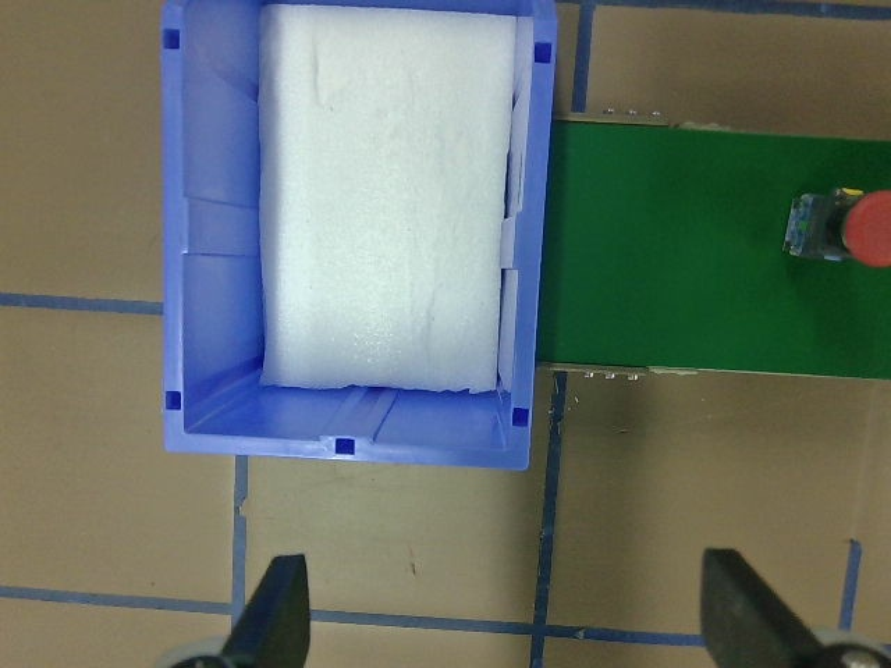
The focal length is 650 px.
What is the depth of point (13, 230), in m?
0.477
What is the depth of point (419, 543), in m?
0.500
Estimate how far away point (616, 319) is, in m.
0.405
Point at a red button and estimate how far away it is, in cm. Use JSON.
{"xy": [856, 228], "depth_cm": 32.1}
